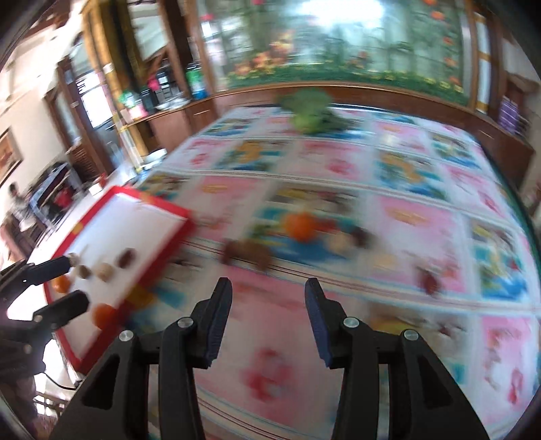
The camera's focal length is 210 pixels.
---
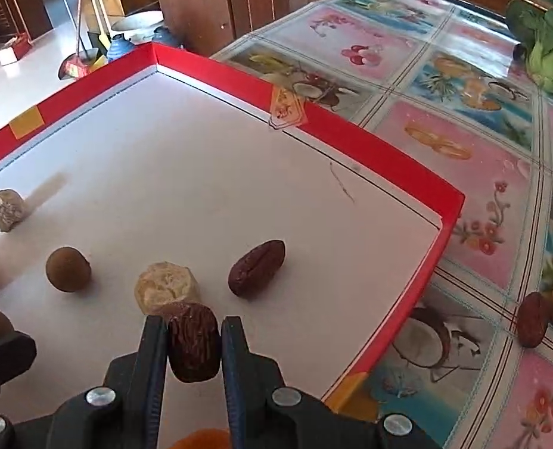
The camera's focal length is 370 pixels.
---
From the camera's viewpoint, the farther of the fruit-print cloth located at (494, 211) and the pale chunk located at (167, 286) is the fruit-print cloth.
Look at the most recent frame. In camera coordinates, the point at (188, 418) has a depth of 126 mm.
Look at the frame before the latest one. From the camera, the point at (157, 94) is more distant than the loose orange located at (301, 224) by 1087 mm.
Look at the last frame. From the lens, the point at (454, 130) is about 258 mm away.
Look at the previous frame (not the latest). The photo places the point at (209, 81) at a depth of 1155 mm.
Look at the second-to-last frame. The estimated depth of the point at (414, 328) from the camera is 133 mm.
